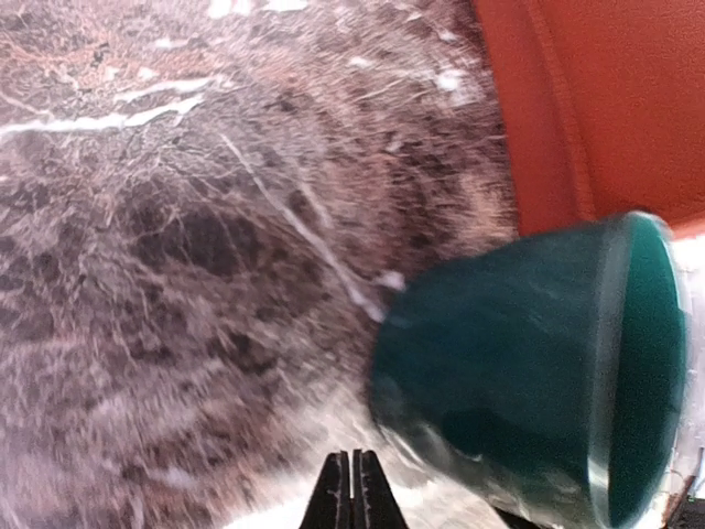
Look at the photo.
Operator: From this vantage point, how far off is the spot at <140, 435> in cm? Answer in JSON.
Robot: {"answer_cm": 9.1}
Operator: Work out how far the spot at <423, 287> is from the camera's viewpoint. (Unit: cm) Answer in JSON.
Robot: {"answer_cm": 12.4}
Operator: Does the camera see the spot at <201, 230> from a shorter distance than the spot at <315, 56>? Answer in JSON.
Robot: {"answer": true}
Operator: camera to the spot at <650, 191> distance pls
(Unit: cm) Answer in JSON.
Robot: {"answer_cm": 9.0}
